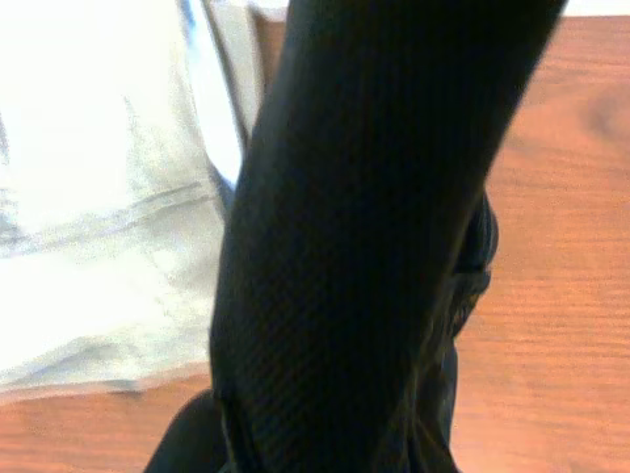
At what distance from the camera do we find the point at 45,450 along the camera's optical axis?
0.278 m

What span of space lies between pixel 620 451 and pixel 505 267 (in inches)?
5.23

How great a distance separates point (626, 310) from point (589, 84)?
177 millimetres

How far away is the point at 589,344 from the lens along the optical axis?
0.273 m

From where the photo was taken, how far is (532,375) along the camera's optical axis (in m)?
0.270

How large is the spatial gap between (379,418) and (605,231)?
30.3 centimetres

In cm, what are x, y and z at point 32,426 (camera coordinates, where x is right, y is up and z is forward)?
(-18.2, -12.3, 28.3)

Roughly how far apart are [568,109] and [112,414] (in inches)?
15.51

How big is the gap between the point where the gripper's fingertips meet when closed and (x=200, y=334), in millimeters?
180

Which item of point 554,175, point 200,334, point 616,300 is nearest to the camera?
point 200,334

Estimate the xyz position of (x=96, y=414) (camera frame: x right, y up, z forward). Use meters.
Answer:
(-0.141, -0.115, 0.282)

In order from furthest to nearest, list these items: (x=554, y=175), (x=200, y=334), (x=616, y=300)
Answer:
(x=554, y=175), (x=616, y=300), (x=200, y=334)

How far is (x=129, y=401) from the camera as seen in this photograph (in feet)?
0.930

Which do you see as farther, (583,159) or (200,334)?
(583,159)

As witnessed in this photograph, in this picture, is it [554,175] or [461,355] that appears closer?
[461,355]

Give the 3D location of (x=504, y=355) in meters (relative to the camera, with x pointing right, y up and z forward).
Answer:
(0.126, -0.079, 0.275)

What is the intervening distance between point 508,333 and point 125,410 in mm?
257

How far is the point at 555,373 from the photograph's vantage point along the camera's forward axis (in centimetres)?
27.0

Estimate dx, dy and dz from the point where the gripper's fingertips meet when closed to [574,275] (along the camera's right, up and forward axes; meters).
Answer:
(0.176, 0.007, 0.190)

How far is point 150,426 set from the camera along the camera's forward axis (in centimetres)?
27.8

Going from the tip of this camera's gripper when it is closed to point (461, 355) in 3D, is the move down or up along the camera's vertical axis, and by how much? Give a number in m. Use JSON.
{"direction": "down", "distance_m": 0.045}

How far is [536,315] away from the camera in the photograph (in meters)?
0.280

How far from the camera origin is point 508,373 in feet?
0.891

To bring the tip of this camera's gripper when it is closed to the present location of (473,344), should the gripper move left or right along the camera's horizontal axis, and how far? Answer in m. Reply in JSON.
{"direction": "right", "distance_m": 0.101}

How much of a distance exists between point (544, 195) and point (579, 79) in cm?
10.6

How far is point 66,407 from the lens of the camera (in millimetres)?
284
